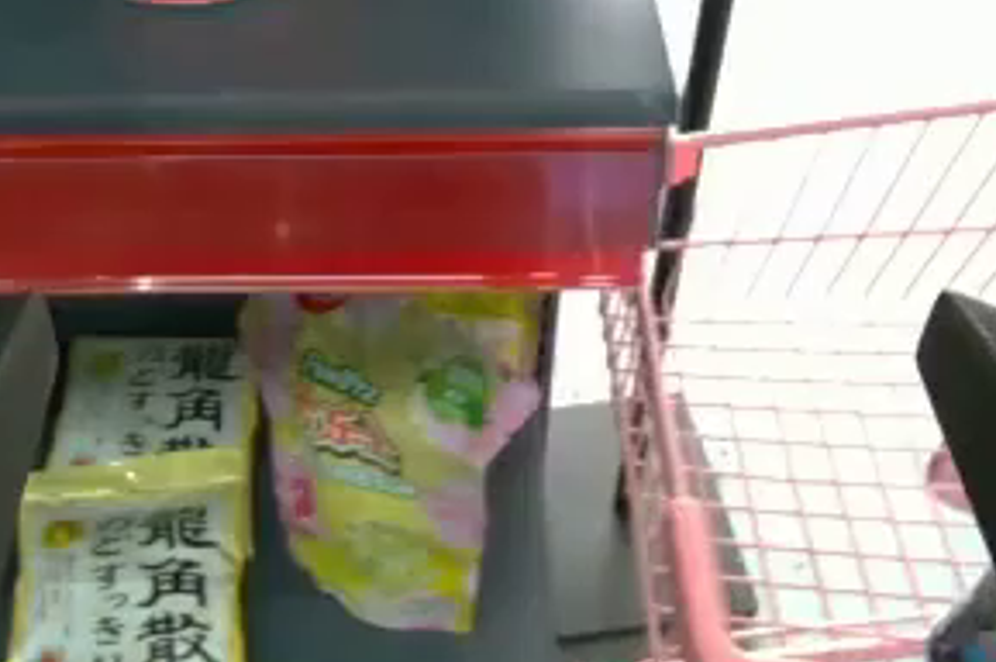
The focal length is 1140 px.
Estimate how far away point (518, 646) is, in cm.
58.6
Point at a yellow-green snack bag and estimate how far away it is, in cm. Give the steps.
Position in the image: (136, 529)
Edge pixels: (14, 613), (238, 618)
Apparent size = √((238 - 14)² + (618 - 613)²) = 224 px
Physical size ≈ 11.6 cm
Depth = focal length × physical size / apparent size = 1140 × 11.6 / 224 = 59.0 cm
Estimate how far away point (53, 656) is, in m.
0.564
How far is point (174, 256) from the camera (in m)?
0.278
